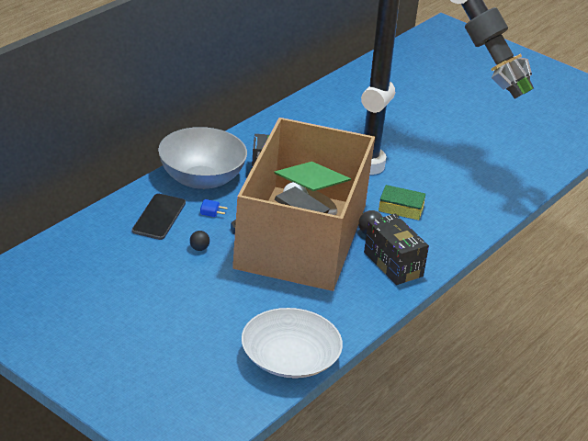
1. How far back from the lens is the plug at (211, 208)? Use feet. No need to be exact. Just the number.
8
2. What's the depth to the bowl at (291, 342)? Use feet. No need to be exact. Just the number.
7
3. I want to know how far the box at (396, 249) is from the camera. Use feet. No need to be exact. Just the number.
8
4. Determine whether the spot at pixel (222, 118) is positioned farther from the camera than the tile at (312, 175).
Yes.
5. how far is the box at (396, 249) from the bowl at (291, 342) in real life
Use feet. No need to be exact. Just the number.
1
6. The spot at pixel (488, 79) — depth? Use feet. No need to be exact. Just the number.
10
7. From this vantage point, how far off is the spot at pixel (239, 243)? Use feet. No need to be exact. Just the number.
8
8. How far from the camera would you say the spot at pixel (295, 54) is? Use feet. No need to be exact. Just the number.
10
